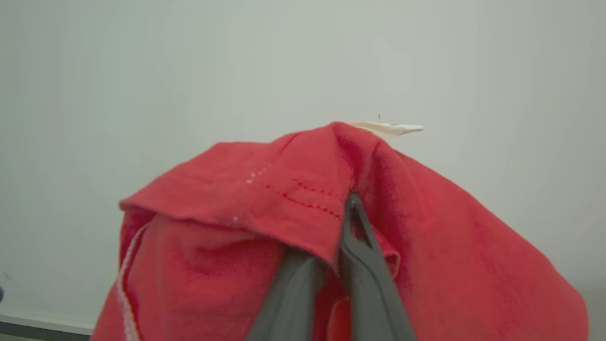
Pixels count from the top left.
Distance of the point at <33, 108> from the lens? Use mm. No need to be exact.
649 mm.

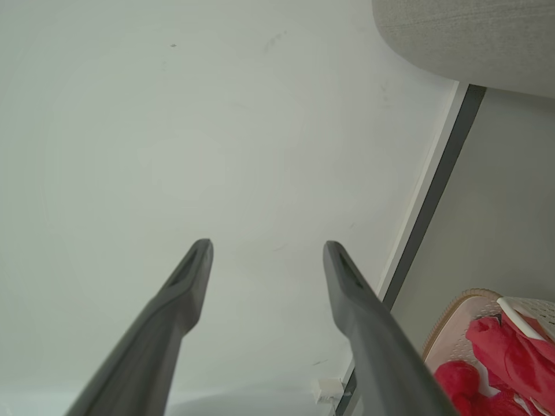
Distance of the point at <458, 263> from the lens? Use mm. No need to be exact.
613 mm.

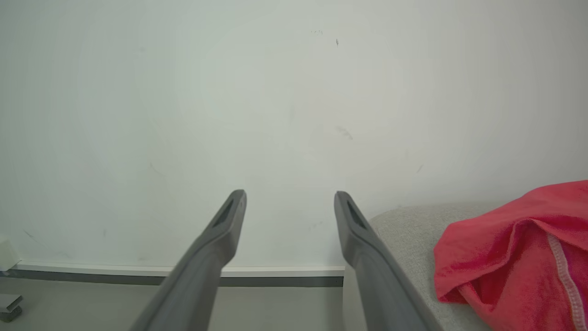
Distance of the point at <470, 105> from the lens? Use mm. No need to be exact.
413 mm.

